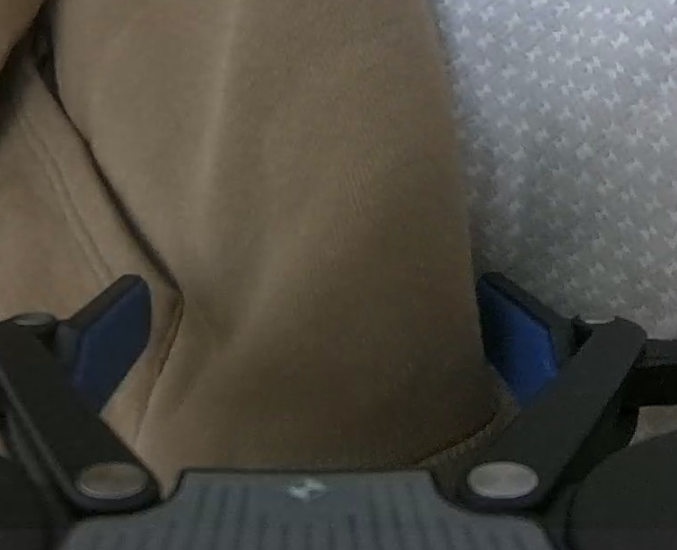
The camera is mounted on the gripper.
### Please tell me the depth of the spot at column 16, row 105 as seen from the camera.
203 millimetres

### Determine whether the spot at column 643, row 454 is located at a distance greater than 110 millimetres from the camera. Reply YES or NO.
NO

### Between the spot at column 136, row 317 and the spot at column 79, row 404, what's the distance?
50 millimetres

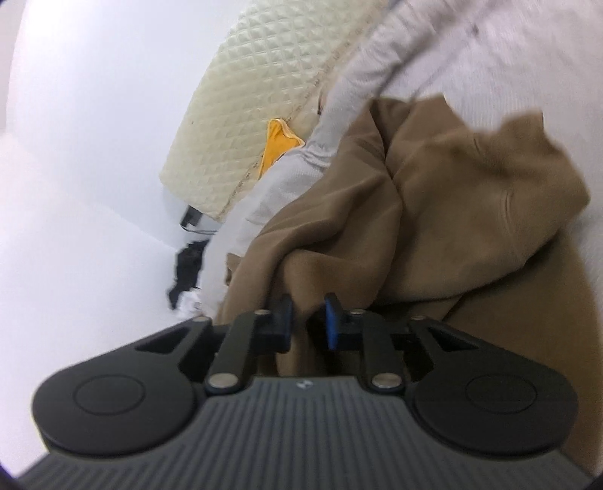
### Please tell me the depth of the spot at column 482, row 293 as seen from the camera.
171 millimetres

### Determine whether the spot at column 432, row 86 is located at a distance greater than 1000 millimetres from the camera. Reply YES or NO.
NO

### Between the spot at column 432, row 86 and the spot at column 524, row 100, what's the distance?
250 millimetres

